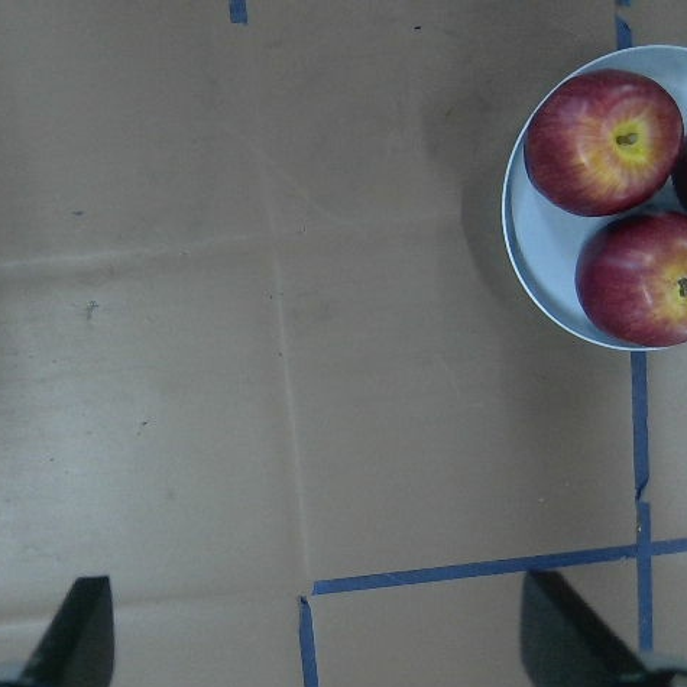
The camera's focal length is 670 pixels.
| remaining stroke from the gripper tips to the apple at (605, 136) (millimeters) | 209 |
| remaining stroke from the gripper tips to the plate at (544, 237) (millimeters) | 273 |
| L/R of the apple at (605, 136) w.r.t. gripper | right |
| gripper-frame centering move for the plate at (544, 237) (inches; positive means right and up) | [+6, +4] |
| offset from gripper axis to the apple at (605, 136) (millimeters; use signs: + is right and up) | [+165, +149] |
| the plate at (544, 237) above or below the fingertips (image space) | above |
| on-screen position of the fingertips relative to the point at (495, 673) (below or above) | above |
